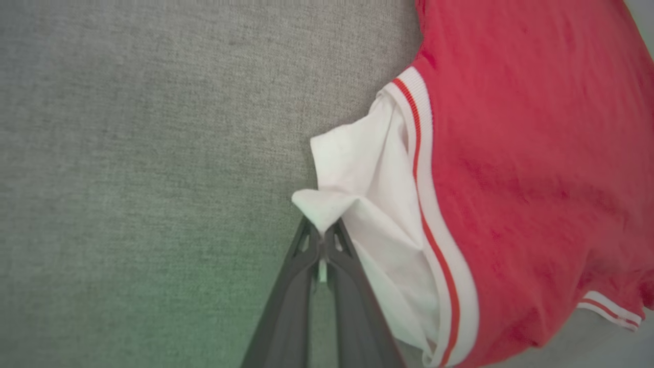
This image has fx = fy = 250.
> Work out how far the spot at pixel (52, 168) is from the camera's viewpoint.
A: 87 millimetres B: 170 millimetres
A
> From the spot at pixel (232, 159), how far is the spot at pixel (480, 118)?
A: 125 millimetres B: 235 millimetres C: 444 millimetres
A
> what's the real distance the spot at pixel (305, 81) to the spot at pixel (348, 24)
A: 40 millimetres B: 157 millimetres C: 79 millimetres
A
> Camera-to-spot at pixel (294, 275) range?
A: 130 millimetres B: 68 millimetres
B
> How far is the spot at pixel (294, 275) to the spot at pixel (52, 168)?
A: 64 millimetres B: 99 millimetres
B
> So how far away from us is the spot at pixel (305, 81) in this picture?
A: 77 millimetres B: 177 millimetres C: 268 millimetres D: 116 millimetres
D
